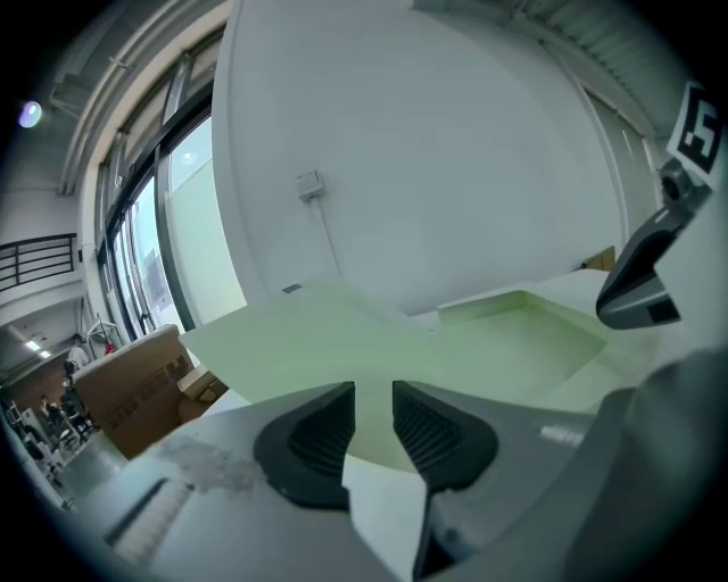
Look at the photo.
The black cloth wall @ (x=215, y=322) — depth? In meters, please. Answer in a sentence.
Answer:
I don't see any black cloth wall in this image.
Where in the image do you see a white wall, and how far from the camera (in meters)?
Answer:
(x=432, y=159), 0.463 m
